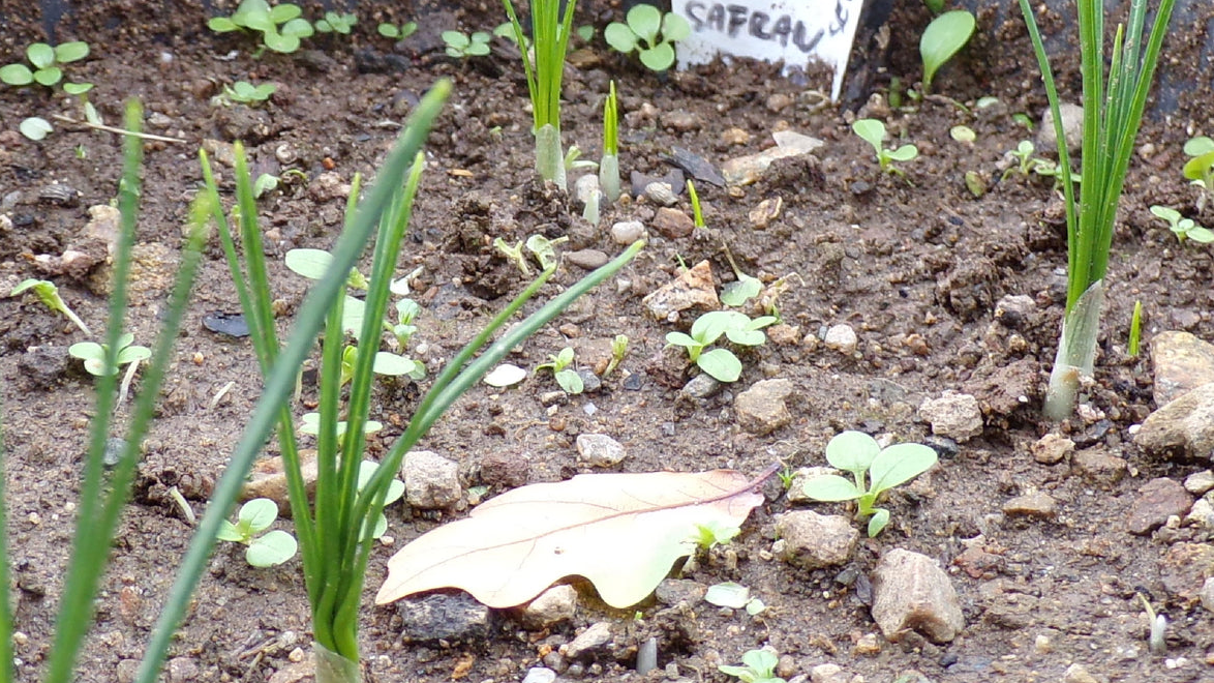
the gray stone @ (915, 597) depth estimate:
0.30 m
the tiny green sprout @ (869, 473) depth estimate:
0.32 m
the white base of shoot @ (1073, 354) depth estimate:
0.34 m
the oak leaf depth estimate:
0.31 m
pixel (960, 6) depth estimate:
0.44 m
pixel (510, 529) depth estimate:
0.31 m
